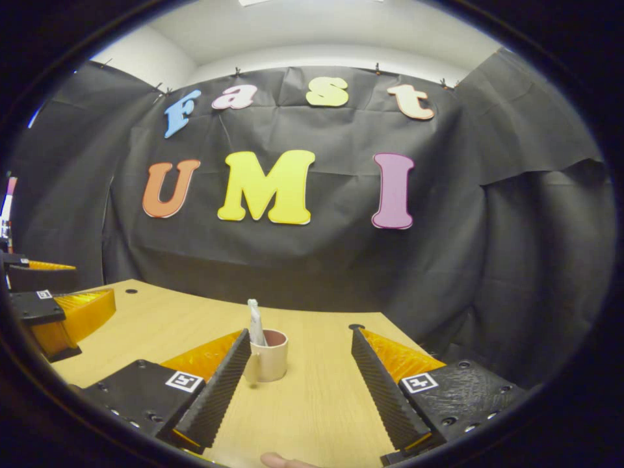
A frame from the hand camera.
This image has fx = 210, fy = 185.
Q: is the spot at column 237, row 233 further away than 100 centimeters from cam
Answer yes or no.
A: No.
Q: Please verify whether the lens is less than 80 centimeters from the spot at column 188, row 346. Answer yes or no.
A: Yes.
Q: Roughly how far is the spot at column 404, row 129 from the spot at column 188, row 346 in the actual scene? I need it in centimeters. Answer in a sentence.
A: Measured point to point, the spot at column 404, row 129 and the spot at column 188, row 346 are 109.5 centimeters apart.
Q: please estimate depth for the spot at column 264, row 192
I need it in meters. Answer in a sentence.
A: Relative to the camera, the spot at column 264, row 192 sits at a depth of 0.751 meters.
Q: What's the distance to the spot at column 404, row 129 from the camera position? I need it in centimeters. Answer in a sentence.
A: The spot at column 404, row 129 is at a depth of 70.0 centimeters.
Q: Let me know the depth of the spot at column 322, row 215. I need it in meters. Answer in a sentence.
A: The spot at column 322, row 215 sits 0.719 meters from the camera.
